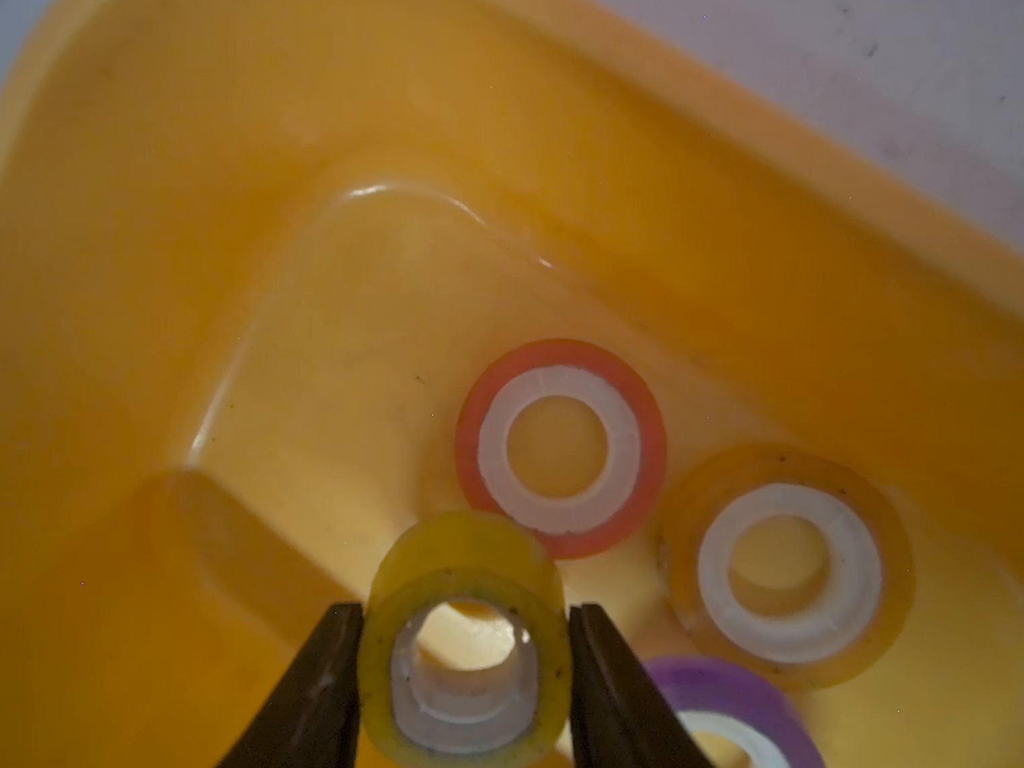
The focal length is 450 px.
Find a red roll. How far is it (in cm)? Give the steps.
Position in the image: (559, 386)
Edges: (472, 387), (655, 499)
Apparent span = sqrt((655 - 472)^2 + (499 - 387)^2) = 215 px
True span ≈ 5.4 cm
Distance = focal length * true span / apparent span = 450 * 5.4 / 215 = 11.3 cm
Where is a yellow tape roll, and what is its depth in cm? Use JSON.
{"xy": [465, 551], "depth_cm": 8.4}
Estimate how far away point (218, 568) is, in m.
0.141
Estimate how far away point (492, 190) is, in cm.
11.4
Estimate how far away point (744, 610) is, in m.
0.114
